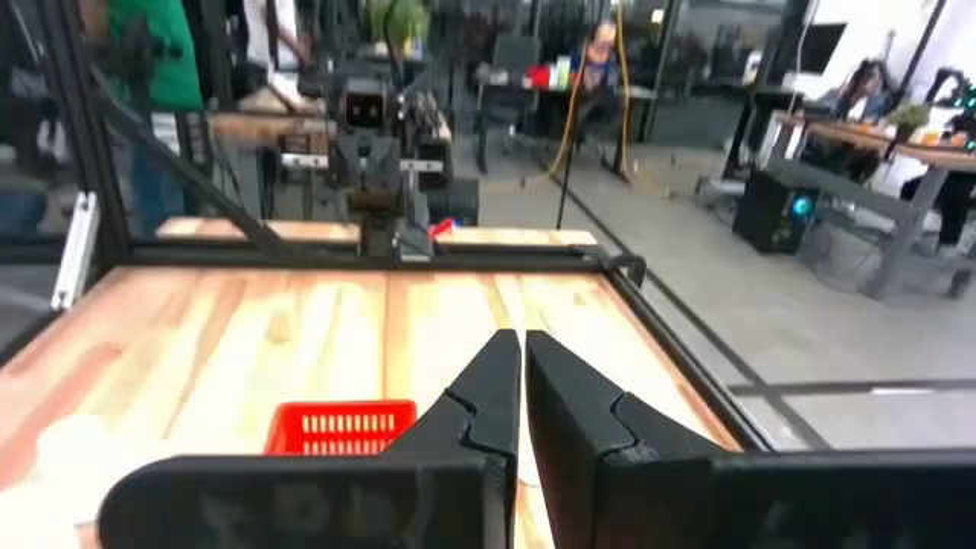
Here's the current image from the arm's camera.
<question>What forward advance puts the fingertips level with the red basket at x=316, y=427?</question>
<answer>Approximately 25 centimeters.</answer>
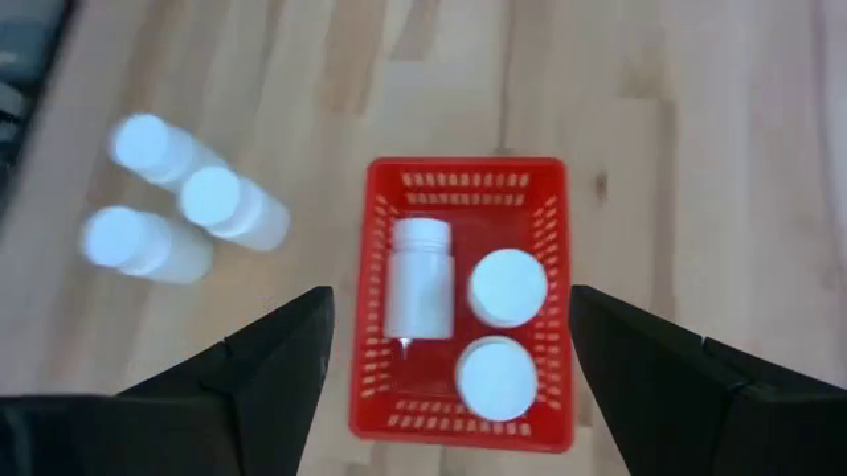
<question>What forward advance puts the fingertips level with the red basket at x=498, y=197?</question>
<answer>Approximately 18 centimeters.</answer>
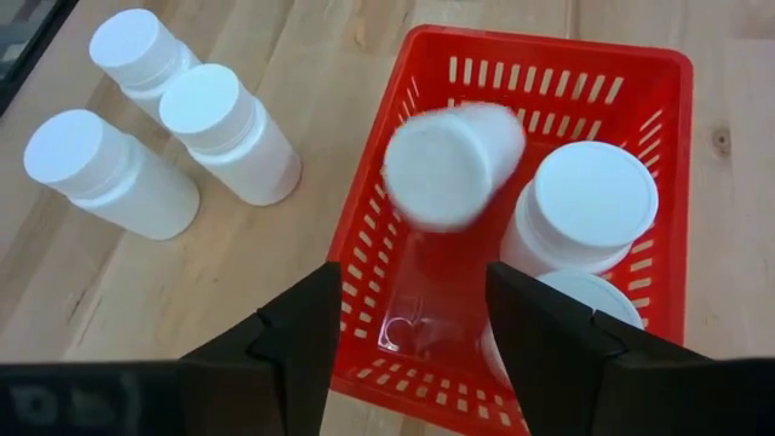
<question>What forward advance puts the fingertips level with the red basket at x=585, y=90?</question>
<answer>Approximately 9 centimeters.</answer>
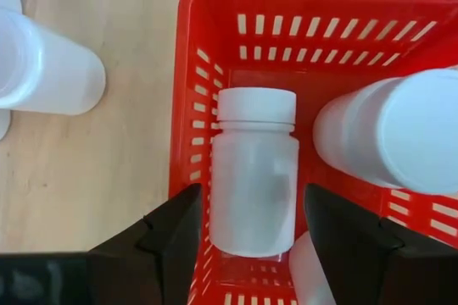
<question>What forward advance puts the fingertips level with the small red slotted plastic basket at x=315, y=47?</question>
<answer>Approximately 4 centimeters.</answer>
